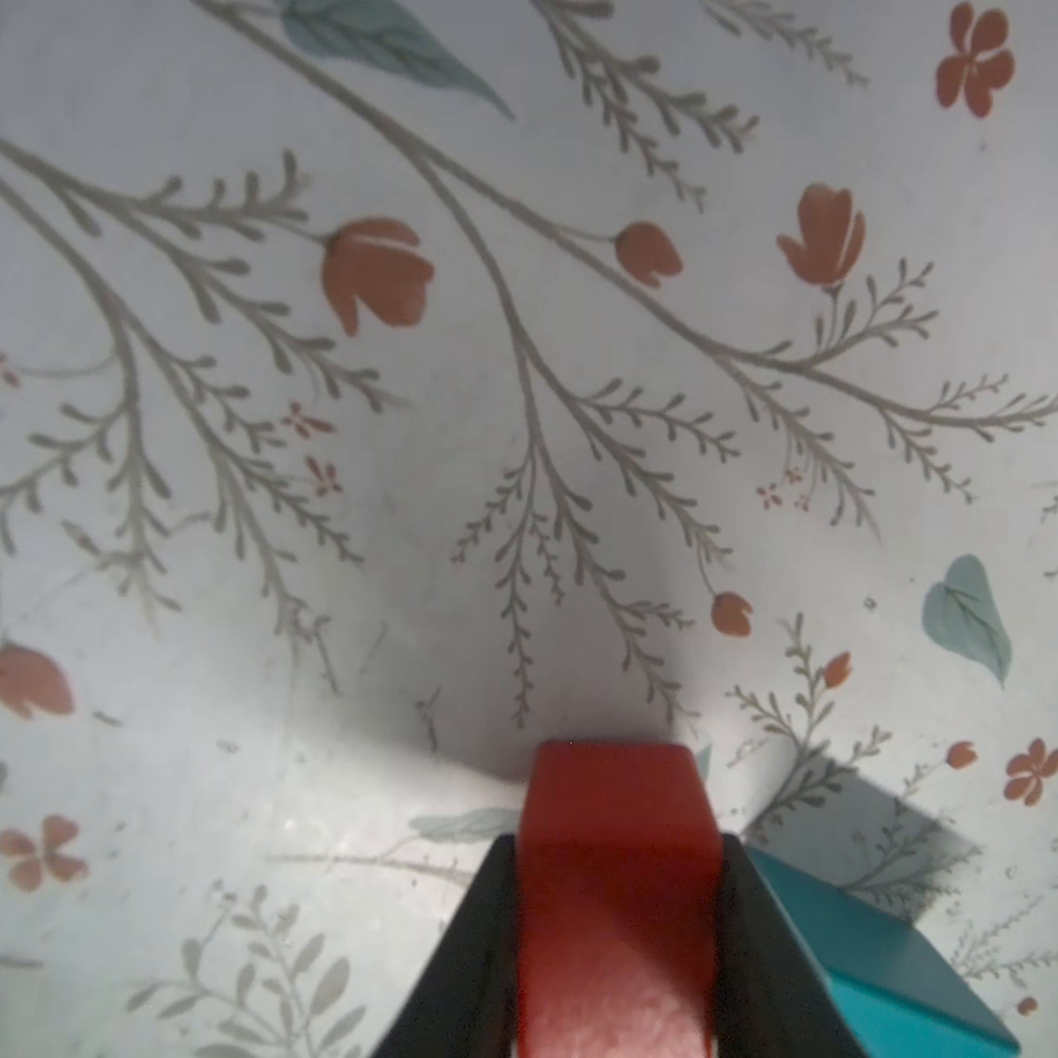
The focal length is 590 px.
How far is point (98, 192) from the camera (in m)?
0.08
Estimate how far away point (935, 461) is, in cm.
11.9
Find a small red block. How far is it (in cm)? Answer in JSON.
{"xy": [622, 846], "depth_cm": 8.2}
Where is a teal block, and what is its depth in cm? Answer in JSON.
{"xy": [909, 1008], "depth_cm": 10.6}
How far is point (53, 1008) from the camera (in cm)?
9.5
